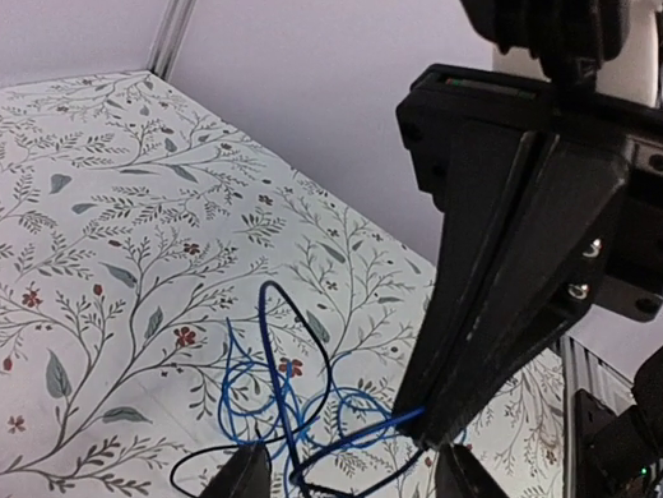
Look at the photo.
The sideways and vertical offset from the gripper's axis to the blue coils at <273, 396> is 51 mm to the left and 115 mm down.
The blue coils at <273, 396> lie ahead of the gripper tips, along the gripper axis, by 135 mm.
